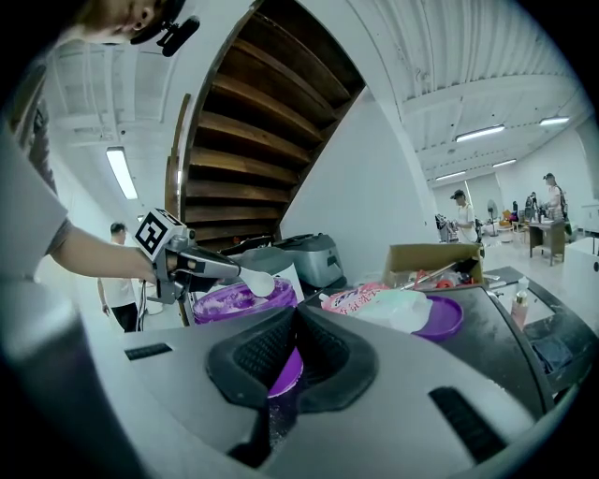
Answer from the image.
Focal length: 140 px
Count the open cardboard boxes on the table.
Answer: There is one open cardboard box on the table.
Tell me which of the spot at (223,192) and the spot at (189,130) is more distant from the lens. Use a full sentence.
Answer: Of the pair the spot at (223,192) and the spot at (189,130), the one farther out is the spot at (223,192).
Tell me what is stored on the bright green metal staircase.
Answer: The staircase is brown and looks wooden, not bright green metal, and nothing is plainly stored on it.
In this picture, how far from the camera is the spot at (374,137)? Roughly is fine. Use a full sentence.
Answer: By my estimate, the spot at (374,137) is 1.09 m from the camera.
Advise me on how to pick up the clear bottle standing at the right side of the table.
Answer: Grip its sides gently, keeping it upright.
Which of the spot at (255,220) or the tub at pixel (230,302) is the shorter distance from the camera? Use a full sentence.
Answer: In the depth comparison of the spot at (255,220) and the tub at pixel (230,302), the closer one is the tub at pixel (230,302).
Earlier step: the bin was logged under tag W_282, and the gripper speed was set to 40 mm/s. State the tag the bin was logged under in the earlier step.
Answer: W_282
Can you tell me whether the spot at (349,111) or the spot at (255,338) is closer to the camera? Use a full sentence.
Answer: In this photo, of the spot at (349,111) and the spot at (255,338), the one closer to the camera is the spot at (255,338).
